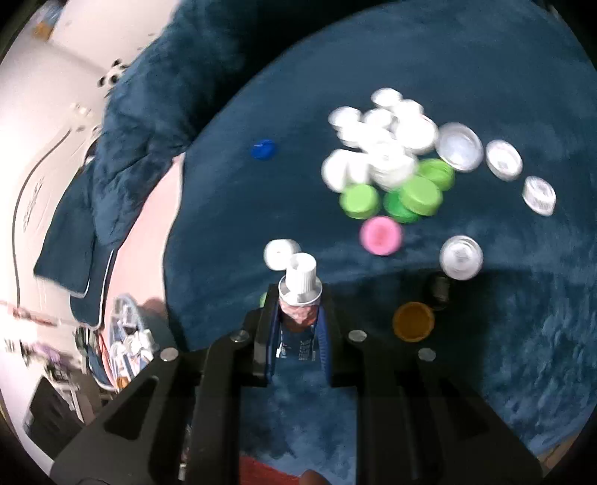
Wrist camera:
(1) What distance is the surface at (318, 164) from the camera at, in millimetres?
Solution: 236mm
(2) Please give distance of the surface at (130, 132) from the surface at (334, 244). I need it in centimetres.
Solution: 59cm
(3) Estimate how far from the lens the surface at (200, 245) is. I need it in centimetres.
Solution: 32cm
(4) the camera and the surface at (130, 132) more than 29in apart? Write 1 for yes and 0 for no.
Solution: 0
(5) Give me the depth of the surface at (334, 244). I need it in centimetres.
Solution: 20cm
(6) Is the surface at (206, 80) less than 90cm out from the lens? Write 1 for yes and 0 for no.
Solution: 1
